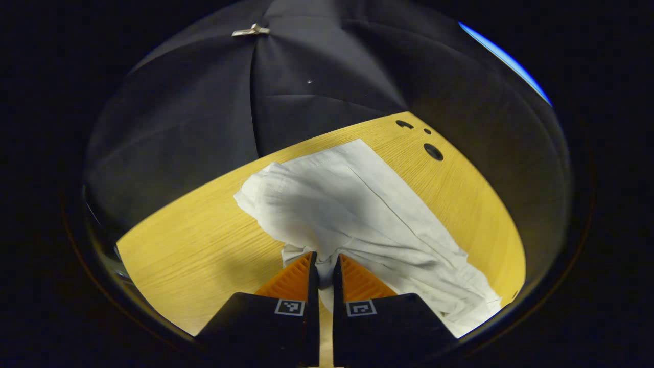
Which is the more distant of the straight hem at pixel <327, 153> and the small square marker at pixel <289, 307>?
The straight hem.
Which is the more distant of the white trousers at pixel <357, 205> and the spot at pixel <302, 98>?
The spot at pixel <302, 98>.
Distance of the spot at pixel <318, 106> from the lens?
Around 493mm.
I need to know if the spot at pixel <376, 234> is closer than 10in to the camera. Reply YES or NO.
YES.
